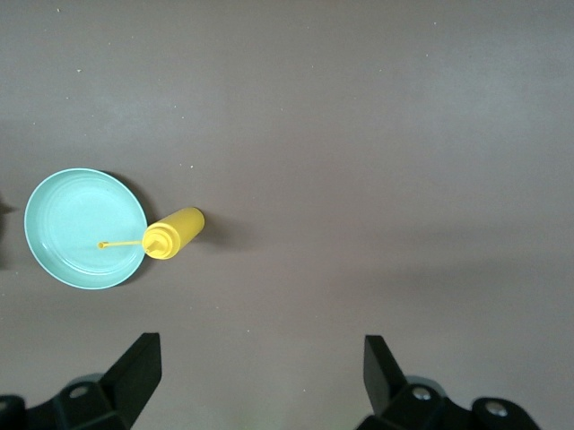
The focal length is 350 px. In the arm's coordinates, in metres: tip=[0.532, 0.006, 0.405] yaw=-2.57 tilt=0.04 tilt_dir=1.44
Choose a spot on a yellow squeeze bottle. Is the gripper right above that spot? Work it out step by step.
Yellow squeeze bottle: at (175, 232)
Where the gripper would land: (286, 216)
Error right in the picture: about -0.136 m
Error up in the picture: about 0.002 m
Picture right, in the arm's axes = (cos(yaw), sin(yaw)) = (cos(-2.57), sin(-2.57)) = (-0.841, -0.541)
Picture up, in the arm's axes = (-sin(yaw), cos(yaw)) = (0.541, -0.841)
Move = error right * picture right + error up * picture up = -0.136 * (-0.841, -0.541) + 0.002 * (0.541, -0.841) = (0.115, 0.072) m
Goal = tip + move = (0.532, 0.006) + (0.115, 0.072) = (0.647, 0.078) m
Distance to move = sqrt(0.115^2 + 0.072^2) = 0.136 m
Lined up (within 0.02 m)? 0.136 >= 0.02, so no
